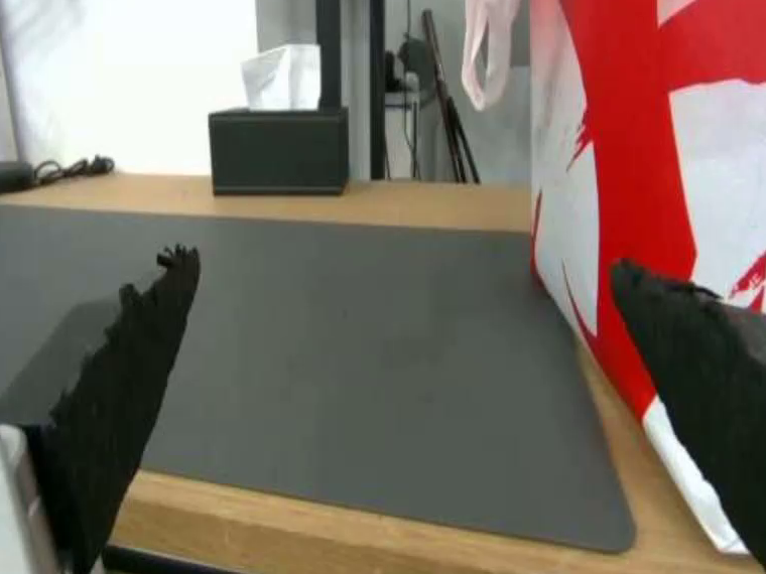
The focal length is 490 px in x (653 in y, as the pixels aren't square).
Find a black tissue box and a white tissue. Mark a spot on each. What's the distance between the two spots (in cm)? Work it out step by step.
Black tissue box: at (285, 151), depth ≈ 73.3 cm
White tissue: at (281, 78), depth ≈ 76.8 cm
Difference across the image ≈ 9.4 cm
Depth difference = 76.8 − 73.3 = 3.5 cm
Distance = √(difference across the image² + depth difference²) = √(9.4² + 3.5²) = 10.0 cm
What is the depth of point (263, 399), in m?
0.298
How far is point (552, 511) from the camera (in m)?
0.218
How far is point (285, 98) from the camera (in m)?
0.772
